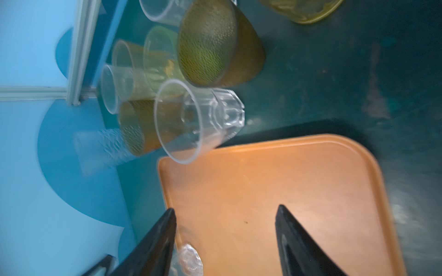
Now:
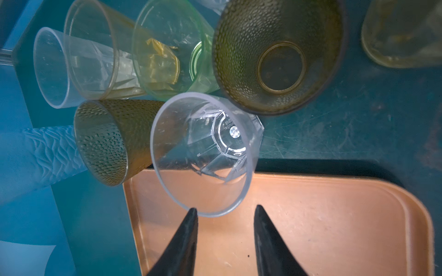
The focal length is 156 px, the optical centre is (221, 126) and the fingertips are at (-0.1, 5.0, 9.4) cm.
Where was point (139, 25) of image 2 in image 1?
[146, 50]
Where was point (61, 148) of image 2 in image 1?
[117, 141]
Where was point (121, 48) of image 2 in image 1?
[138, 66]
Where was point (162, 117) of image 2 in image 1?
[160, 103]
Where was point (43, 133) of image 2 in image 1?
[108, 132]
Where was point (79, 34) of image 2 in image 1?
[121, 64]
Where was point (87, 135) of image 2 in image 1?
[126, 126]
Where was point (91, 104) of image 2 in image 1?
[125, 104]
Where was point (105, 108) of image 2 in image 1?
[131, 104]
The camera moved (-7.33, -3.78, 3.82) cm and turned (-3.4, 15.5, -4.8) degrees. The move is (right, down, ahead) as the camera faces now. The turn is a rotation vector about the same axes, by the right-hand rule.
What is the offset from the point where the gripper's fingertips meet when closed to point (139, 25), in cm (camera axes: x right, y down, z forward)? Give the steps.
Same point in image 1: (146, 50)
Lens distortion: small
Corrected for the turn = (146, 50) rotated by (3.4, -15.5, 4.8) degrees = (90, 12)
Parallax in x = 90 - 139 = -49 px
Pixels from centre = 90 - 221 = -131 px
Depth = (focal length * move right - pixels from centre * move ahead) / parallax = (156 * (-7.33) - (-131) * 3.82) / (-49) = (-1143.48 - (-500.42)) / (-49) = -643.06 / (-49) = 13.1 cm
Right of the camera ~ -7.0 cm
Down from the camera ~ -8.0 cm
From the fingertips = (right, down, depth) - fingertips = (-7.0, -8.0, 13.1) - (-0.1, 5.0, 9.4) = (-6.9, -13.0, 3.7) cm
If I closed now, would that point be between the fingertips? no
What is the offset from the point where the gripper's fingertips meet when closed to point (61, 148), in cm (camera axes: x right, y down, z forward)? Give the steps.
Same point in image 1: (117, 141)
Lens distortion: small
Corrected for the turn = (117, 141) rotated by (3.4, -15.5, 4.8) degrees = (40, 121)
Parallax in y = 121 - 148 = -27 px
Pixels from centre = 121 - 126 = -5 px
Depth = (focal length * move down - pixels from centre * move ahead) / parallax = (156 * (-3.78) - (-5) * 3.82) / (-27) = (-589.68 - (-19.1)) / (-27) = -570.58 / (-27) = 21.1 cm
Right of the camera ~ -21.9 cm
Down from the camera ~ 2.8 cm
From the fingertips = (right, down, depth) - fingertips = (-21.9, 2.8, 21.1) - (-0.1, 5.0, 9.4) = (-21.8, -2.2, 11.7) cm
If I closed now, would that point be between the fingertips? no
